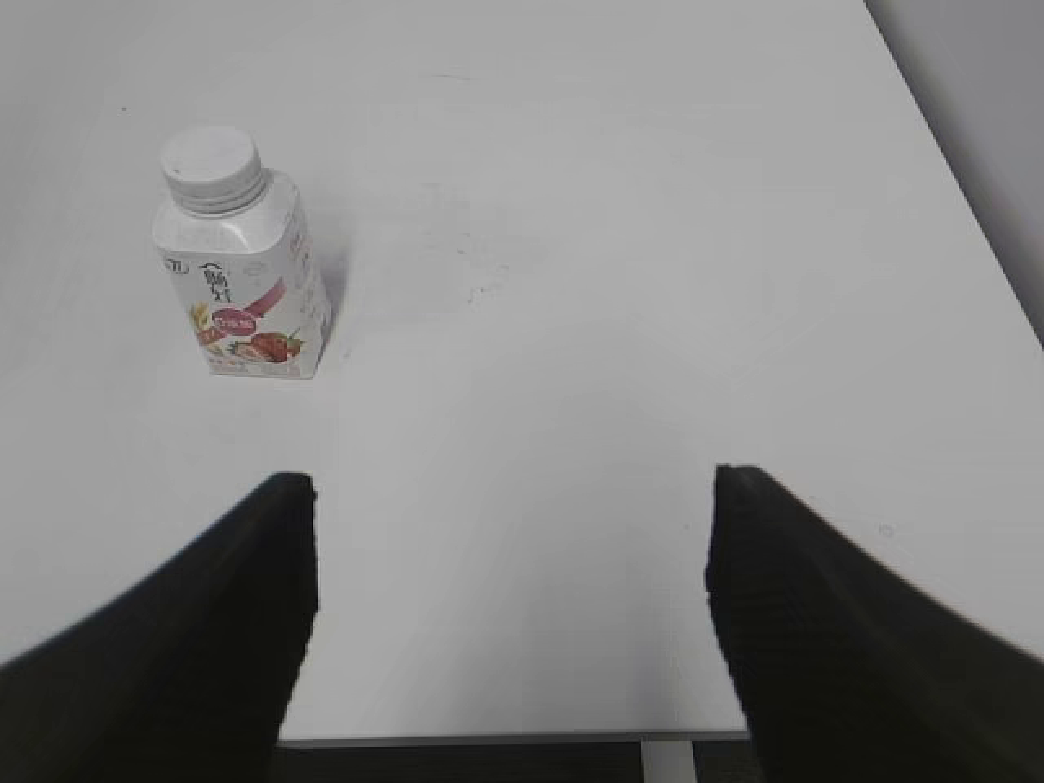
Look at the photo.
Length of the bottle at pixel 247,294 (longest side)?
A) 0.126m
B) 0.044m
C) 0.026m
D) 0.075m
A

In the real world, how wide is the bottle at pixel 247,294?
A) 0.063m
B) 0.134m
A

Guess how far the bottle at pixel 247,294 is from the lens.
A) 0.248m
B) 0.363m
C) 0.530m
B

